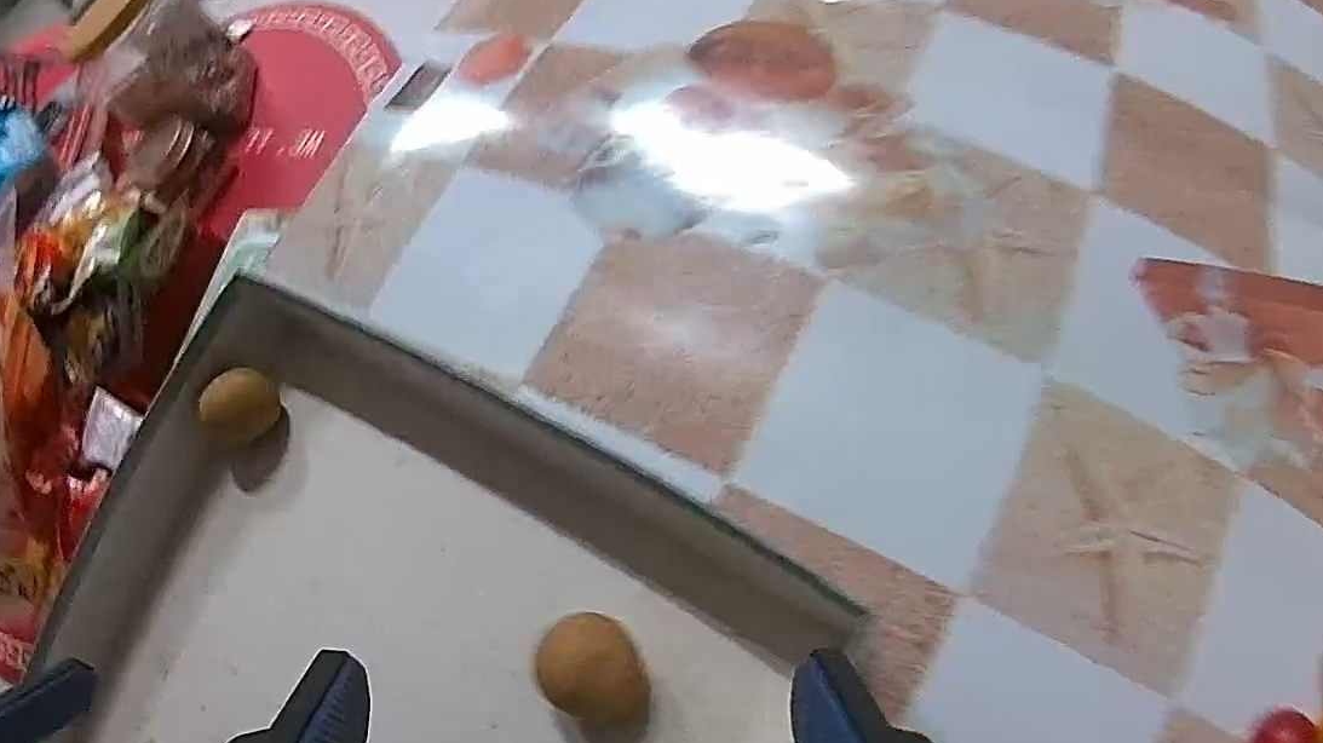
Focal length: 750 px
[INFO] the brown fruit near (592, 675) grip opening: 23 millimeters.
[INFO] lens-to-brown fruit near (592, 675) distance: 158 millimeters.
